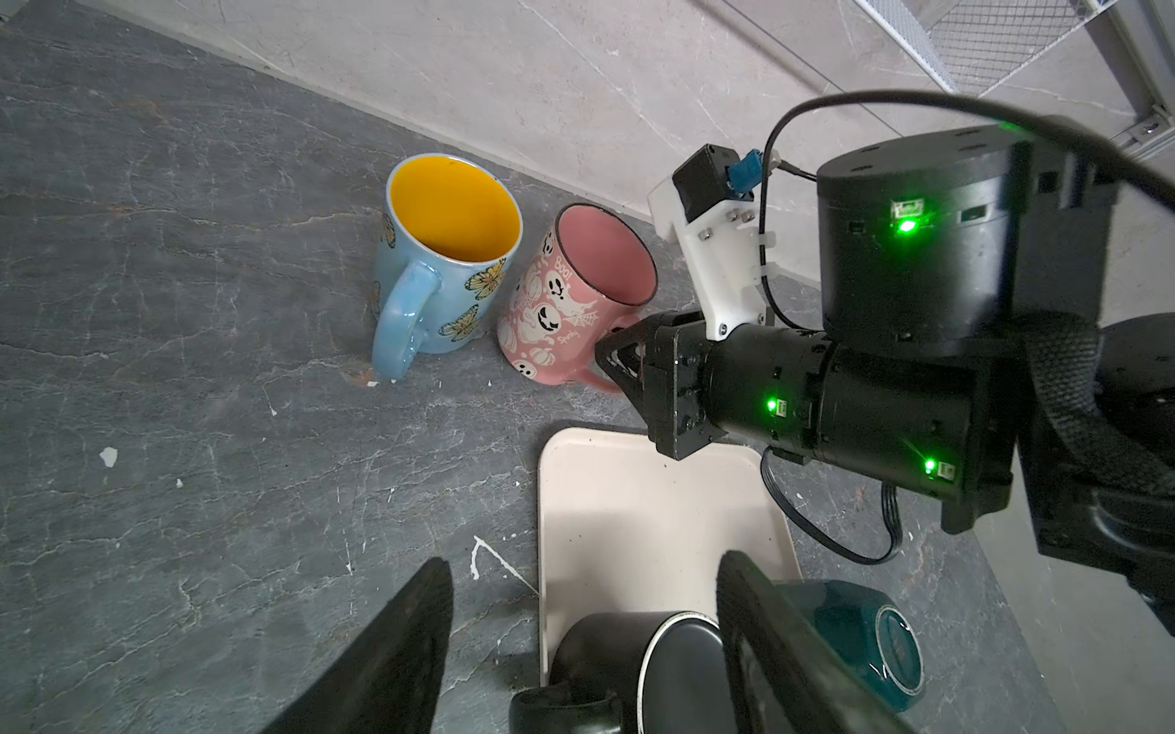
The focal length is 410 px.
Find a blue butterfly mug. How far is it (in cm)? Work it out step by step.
Location: (445, 266)
Edge pixels: (376, 261), (503, 278)
Span in the image = √((503 − 376)² + (278 − 261)²) = 128 px
True span ≈ 8.1 cm
Distance = focal length × true span / span in the image = 410 × 8.1 / 128 = 25.9 cm
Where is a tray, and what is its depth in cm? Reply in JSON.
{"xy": [635, 509], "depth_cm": 35.3}
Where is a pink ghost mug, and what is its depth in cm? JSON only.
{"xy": [571, 299], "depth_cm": 27.3}
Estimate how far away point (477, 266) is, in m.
0.247
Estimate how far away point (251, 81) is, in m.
0.361
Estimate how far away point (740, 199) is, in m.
0.210
